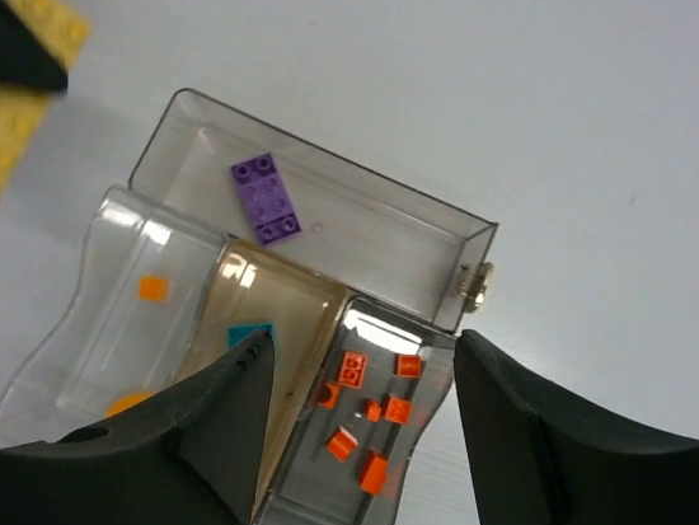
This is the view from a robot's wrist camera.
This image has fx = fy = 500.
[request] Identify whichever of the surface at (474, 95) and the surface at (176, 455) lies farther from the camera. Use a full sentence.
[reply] Of the surface at (474, 95) and the surface at (176, 455), the one farther from the camera is the surface at (474, 95).
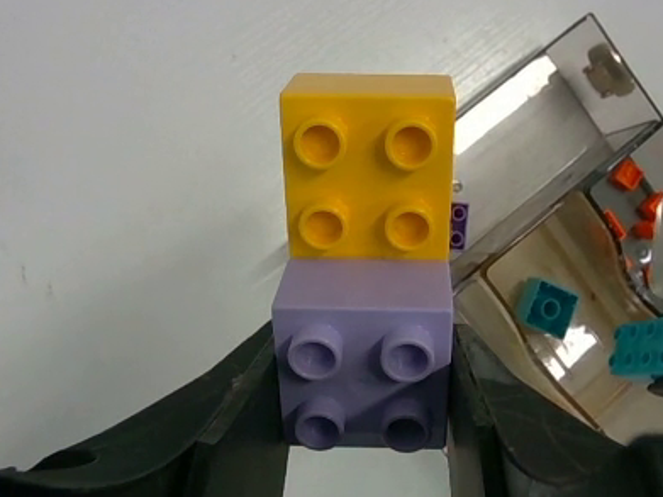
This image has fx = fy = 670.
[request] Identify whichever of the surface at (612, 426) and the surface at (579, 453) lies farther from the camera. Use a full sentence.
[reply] Of the surface at (612, 426) and the surface at (579, 453), the one farther from the camera is the surface at (612, 426).
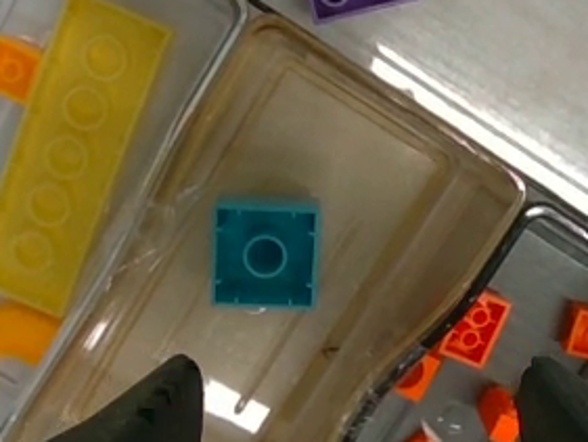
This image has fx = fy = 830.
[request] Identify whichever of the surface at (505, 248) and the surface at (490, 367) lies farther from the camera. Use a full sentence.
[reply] Of the surface at (505, 248) and the surface at (490, 367), the one farther from the camera is the surface at (490, 367).
